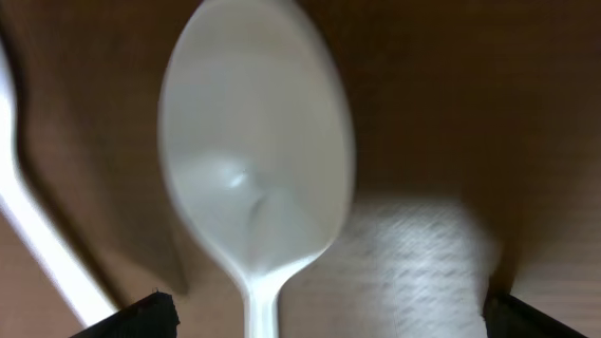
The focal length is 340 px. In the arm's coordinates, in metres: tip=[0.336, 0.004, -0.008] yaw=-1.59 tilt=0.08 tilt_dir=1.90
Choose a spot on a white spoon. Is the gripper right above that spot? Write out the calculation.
White spoon: pixel (256, 158)
Where the gripper would land: (325, 300)
Gap right in the image ≈ -0.015 m
Gap up in the image ≈ 0.046 m
Image right, in the arm's axes = (cos(yaw), sin(yaw)) = (cos(-1.59), sin(-1.59)) = (-0.019, -1.000)
Image up, in the arm's axes = (-sin(yaw), cos(yaw)) = (1.000, -0.019)
Move = gap right · image right + gap up · image up = -0.015 · (-0.019, -1.000) + 0.046 · (1.000, -0.019) = (0.046, 0.014) m
Goal = tip + move = (0.336, 0.004) + (0.046, 0.014) = (0.382, 0.018) m
Distance to move = √(0.046² + 0.014²) = 0.048 m
Lined up (within 0.02 m)? 0.048 ≥ 0.02, so no
